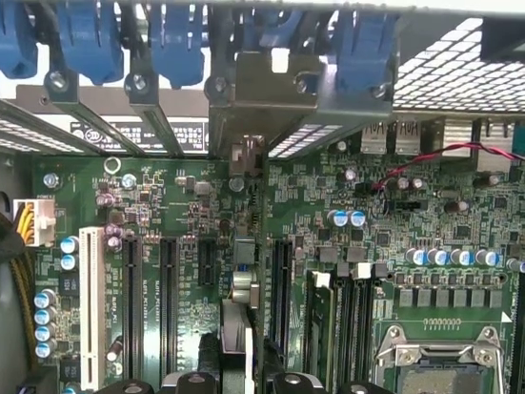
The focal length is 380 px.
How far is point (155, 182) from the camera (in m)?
0.203
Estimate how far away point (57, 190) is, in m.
0.200
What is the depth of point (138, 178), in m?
0.202
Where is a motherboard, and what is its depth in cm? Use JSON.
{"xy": [386, 283], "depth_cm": 21.0}
